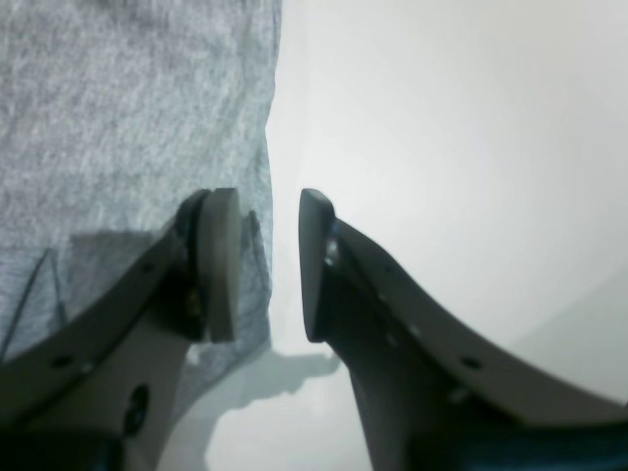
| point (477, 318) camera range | 238mm |
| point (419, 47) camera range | 192mm |
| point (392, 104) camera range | 190mm |
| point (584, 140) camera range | 253mm |
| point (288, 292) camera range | 185mm |
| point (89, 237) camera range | 143mm |
